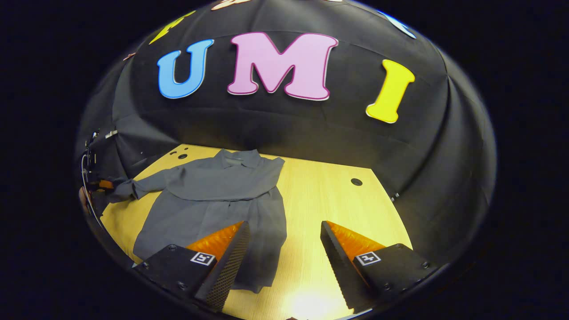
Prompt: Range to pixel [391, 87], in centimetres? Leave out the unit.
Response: 34.0

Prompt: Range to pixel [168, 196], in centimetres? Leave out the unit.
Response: 34.6

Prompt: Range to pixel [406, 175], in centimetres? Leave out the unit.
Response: 55.5

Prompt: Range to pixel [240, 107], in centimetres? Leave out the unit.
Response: 48.8

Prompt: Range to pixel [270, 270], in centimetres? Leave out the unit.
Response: 22.1

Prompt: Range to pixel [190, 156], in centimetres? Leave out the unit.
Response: 60.1

